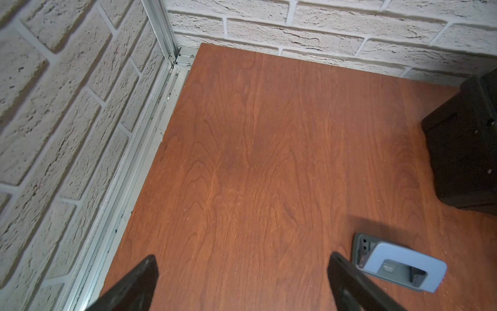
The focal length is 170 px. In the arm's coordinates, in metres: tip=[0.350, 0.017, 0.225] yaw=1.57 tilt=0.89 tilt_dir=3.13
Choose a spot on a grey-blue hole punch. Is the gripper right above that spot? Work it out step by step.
Grey-blue hole punch: pixel (384, 259)
Spot straight below the gripper: (242, 248)
Error right in the image ≈ 0.209 m
Error up in the image ≈ -0.013 m
Image right, in the arm's axes = (cos(yaw), sin(yaw)) = (cos(1.57), sin(1.57)) = (0.001, 1.000)
Image up, in the arm's axes = (-sin(yaw), cos(yaw)) = (-1.000, 0.001)
Move = error right * image right + error up * image up = 0.209 * (0.001, 1.000) + (-0.013) * (-1.000, 0.001) = (0.013, 0.209) m
Target = tip + move = (0.350, 0.017) + (0.013, 0.209) = (0.363, 0.226) m
Distance to move = sqrt(0.013^2 + 0.209^2) = 0.209 m
Lined up (within 0.02 m)? 0.209 >= 0.02, so no
